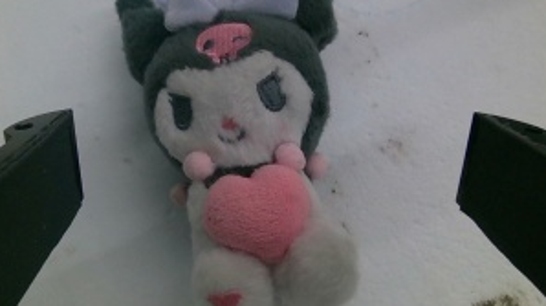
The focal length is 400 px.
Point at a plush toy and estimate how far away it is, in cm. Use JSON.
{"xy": [224, 57], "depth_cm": 12.4}
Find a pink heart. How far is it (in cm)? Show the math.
Position in the image: (257, 206)
Edge pixels: (212, 189), (302, 225)
Apparent span = √((302 - 212)² + (225 - 189)²) = 97 px
Actual span ≈ 2.6 cm
Distance = focal length × actual span / apparent span = 400 × 2.6 / 97 = 10.7 cm
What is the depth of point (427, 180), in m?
0.165
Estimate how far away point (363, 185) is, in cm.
16.4
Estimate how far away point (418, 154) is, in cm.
16.9
